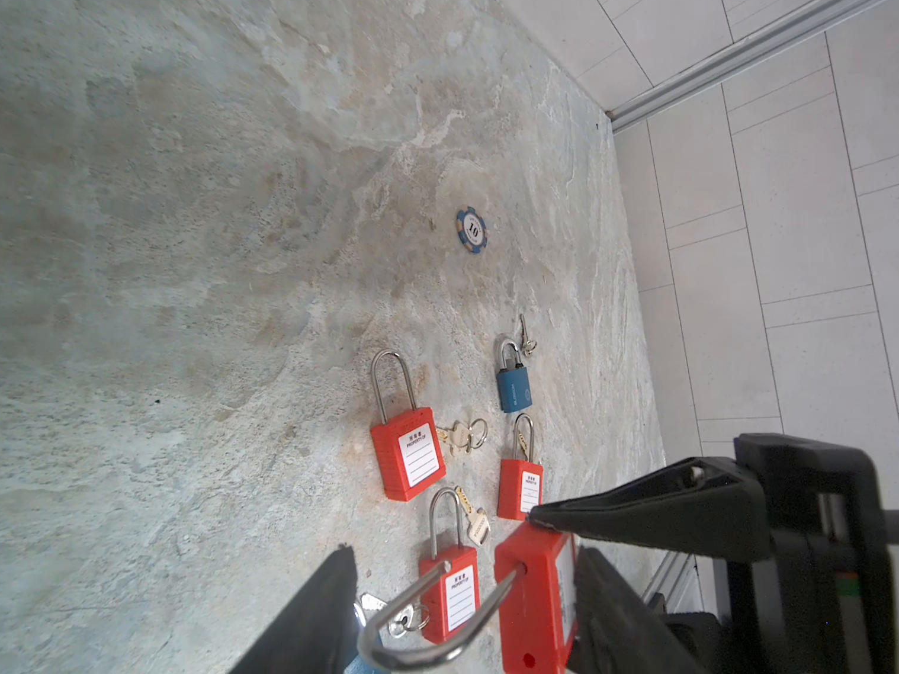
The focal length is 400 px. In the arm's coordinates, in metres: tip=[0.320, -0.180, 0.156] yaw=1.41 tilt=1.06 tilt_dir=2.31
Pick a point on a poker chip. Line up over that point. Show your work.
Poker chip: at (471, 225)
Going straight down, the gripper lands at: (227, 521)
Gap right in the picture ≈ 0.165 m
Gap up in the picture ≈ 0.217 m
Picture right, in the arm's axes = (cos(yaw), sin(yaw)) = (cos(1.41), sin(1.41)) = (0.160, 0.987)
Picture up, in the arm's axes = (-sin(yaw), cos(yaw)) = (-0.987, 0.160)
Move = gap right × picture right + gap up × picture up = 0.165 × (0.160, 0.987) + 0.217 × (-0.987, 0.160) = (-0.188, 0.198) m
New position = tip + move = (0.320, -0.180) + (-0.188, 0.198) = (0.132, 0.018) m
Length of the move = √((-0.188)² + 0.198²) = 0.273 m
Lined up before the move (within 0.02 m)? 0.273 ≥ 0.02, so no
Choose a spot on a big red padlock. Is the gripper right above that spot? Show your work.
Big red padlock: at (452, 601)
Going straight down, the gripper lands at: (227, 521)
Gap right in the picture ≈ 0.137 m
Gap up in the picture ≈ -0.057 m
Picture right, in the arm's axes = (cos(yaw), sin(yaw)) = (cos(1.41), sin(1.41)) = (0.160, 0.987)
Picture up, in the arm's axes = (-sin(yaw), cos(yaw)) = (-0.987, 0.160)
Move = gap right × picture right + gap up × picture up = 0.137 × (0.160, 0.987) + (-0.057) × (-0.987, 0.160) = (0.078, 0.126) m
New position = tip + move = (0.320, -0.180) + (0.078, 0.126) = (0.398, -0.054) m
Length of the move = √(0.078² + 0.126²) = 0.148 m
Lined up (within 0.02 m)? 0.148 ≥ 0.02, so no
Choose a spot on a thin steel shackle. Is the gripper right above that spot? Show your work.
Thin steel shackle: at (388, 352)
Going straight down, the gripper lands at: (227, 521)
Gap right in the picture ≈ 0.081 m
Gap up in the picture ≈ 0.090 m
Picture right, in the arm's axes = (cos(yaw), sin(yaw)) = (cos(1.41), sin(1.41)) = (0.160, 0.987)
Picture up, in the arm's axes = (-sin(yaw), cos(yaw)) = (-0.987, 0.160)
Move = gap right × picture right + gap up × picture up = 0.081 × (0.160, 0.987) + 0.090 × (-0.987, 0.160) = (-0.076, 0.094) m
New position = tip + move = (0.320, -0.180) + (-0.076, 0.094) = (0.244, -0.086) m
Length of the move = √((-0.076)² + 0.094²) = 0.121 m
Lined up (within 0.02 m)? 0.121 ≥ 0.02, so no
